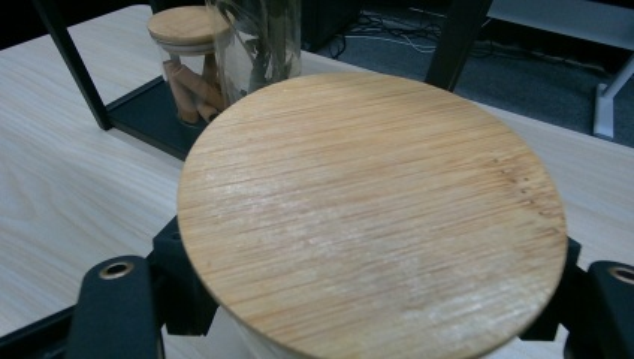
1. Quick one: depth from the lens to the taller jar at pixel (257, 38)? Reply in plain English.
Estimated at 8.7 in.
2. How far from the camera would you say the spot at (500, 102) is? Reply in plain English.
It's about 60.4 in away.
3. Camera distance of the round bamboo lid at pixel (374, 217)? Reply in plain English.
The depth is 2.6 in.
